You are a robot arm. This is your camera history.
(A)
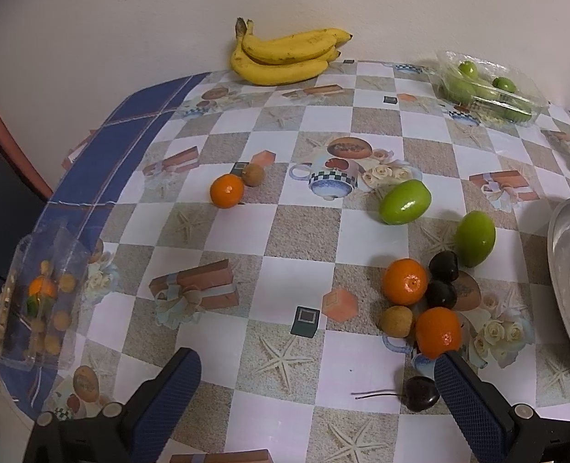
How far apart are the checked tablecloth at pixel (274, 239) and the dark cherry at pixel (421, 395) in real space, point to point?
7.5 inches
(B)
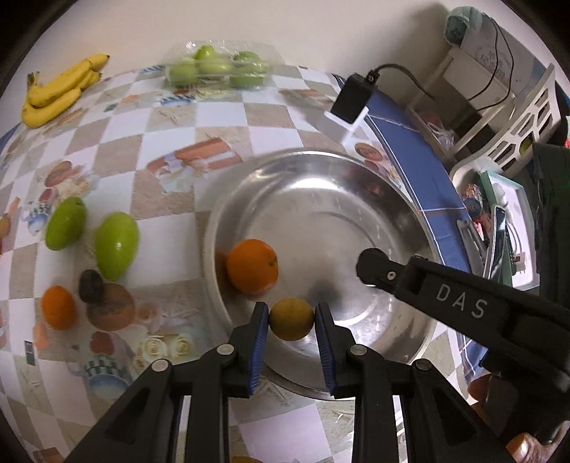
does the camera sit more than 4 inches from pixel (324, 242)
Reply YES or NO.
YES
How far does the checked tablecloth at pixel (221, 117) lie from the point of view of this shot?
9.3 inches
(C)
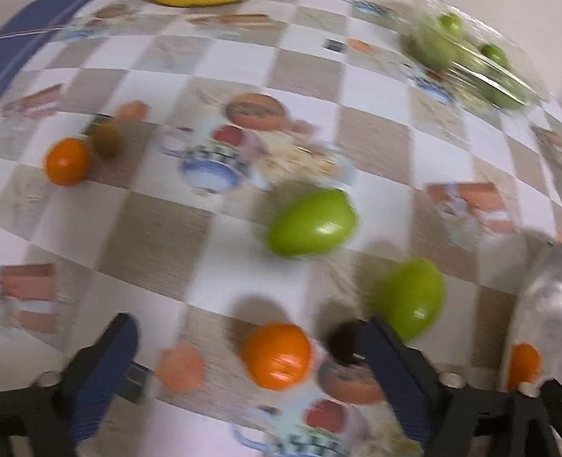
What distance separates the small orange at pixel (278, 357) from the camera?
5.5 inches
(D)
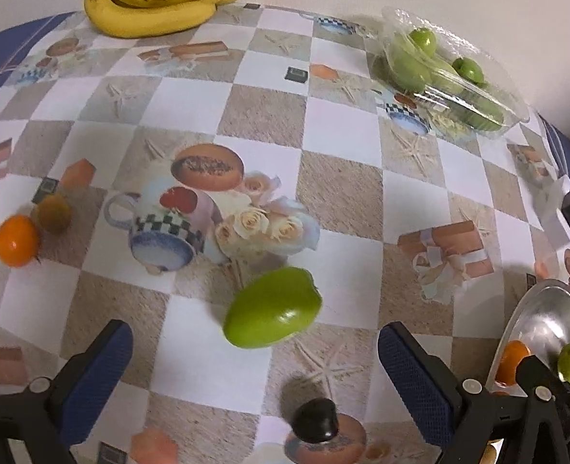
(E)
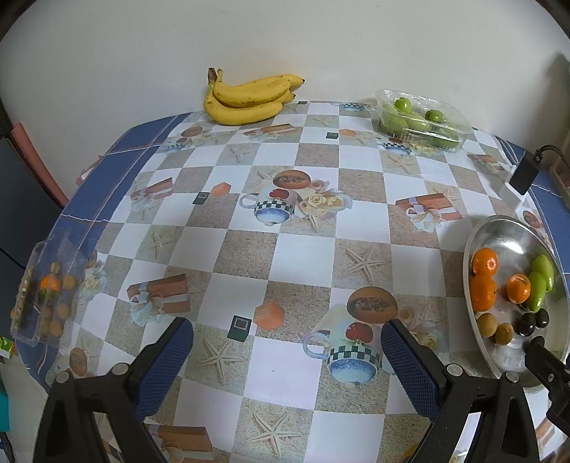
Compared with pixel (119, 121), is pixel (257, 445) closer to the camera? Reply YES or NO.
YES
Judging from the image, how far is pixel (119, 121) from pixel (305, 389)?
34.3 inches
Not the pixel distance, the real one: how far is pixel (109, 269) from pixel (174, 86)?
19.8 inches
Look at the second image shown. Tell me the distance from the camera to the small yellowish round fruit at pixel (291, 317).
4.5 inches
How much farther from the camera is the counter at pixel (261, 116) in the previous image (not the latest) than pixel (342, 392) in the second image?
6.5 inches
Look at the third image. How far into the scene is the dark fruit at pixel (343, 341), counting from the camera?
6.2 inches
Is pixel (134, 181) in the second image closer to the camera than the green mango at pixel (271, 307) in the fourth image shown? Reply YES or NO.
NO
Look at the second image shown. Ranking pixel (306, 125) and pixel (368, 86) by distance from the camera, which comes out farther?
Pixel (306, 125)
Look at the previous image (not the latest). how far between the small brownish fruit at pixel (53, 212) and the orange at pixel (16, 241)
1.3 inches
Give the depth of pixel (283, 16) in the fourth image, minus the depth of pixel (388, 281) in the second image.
7.6 inches
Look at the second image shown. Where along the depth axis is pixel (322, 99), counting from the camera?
12.7 inches
